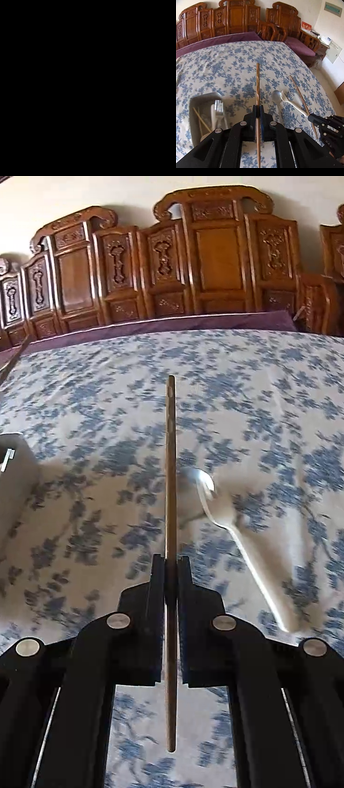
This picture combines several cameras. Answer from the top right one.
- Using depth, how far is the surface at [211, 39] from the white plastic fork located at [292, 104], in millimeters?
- 1177 mm
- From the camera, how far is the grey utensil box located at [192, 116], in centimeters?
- 17.3 cm
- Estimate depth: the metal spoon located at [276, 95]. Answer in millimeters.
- 300 mm
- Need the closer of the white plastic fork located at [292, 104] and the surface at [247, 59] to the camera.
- The white plastic fork located at [292, 104]
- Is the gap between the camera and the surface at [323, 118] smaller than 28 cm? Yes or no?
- Yes
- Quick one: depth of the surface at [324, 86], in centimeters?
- 115.8 cm
